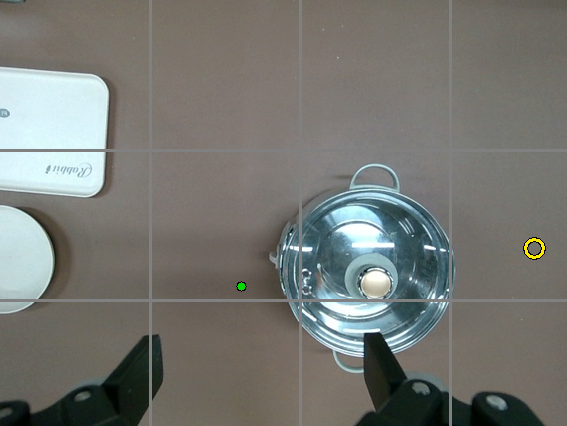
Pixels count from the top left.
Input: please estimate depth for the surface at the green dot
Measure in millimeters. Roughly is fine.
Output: 625
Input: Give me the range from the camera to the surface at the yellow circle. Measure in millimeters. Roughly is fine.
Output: 598
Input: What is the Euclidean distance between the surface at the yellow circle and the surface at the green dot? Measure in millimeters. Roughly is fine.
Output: 525
